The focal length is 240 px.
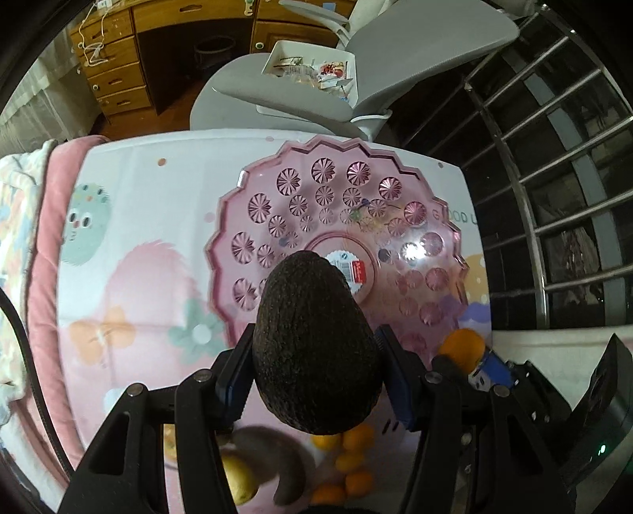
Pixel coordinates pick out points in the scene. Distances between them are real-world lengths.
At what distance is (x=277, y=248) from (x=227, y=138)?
6.93 inches

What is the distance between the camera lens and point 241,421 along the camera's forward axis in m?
0.22

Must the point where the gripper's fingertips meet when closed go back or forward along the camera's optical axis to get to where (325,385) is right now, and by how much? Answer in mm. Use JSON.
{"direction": "back", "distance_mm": 57}

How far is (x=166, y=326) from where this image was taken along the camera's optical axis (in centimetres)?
22.4

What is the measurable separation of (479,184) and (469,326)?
0.38 metres

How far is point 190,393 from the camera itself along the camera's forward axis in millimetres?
62

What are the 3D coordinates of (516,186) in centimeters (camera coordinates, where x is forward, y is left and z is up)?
(37.3, -43.7, 17.9)

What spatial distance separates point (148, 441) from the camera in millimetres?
44

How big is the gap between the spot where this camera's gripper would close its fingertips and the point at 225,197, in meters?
0.14

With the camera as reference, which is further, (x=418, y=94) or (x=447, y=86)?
(x=418, y=94)

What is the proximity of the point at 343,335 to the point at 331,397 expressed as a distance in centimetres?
2.2

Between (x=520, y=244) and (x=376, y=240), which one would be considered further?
(x=520, y=244)

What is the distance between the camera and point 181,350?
22.4 centimetres

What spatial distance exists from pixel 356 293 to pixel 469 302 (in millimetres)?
206

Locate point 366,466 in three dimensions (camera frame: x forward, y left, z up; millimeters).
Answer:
(244, -69, -268)

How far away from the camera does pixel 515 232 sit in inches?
15.54

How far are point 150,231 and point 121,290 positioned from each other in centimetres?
7.9

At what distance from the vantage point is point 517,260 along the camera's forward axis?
1.295 ft

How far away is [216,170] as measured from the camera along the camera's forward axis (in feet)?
0.89

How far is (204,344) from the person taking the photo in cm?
23.2

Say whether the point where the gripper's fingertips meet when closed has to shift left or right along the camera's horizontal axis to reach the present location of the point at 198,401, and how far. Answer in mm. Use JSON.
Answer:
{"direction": "left", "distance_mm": 35}

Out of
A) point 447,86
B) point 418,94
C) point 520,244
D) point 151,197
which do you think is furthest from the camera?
point 418,94

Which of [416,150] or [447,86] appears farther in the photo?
[416,150]

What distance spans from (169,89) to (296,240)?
1.36 meters

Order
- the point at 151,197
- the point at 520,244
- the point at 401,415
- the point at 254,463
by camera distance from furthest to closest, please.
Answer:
the point at 520,244, the point at 151,197, the point at 254,463, the point at 401,415

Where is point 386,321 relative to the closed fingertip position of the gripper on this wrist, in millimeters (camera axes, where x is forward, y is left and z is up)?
(144, -84, -28)

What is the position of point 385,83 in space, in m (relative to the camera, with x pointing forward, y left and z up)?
(0.339, -0.130, 0.341)
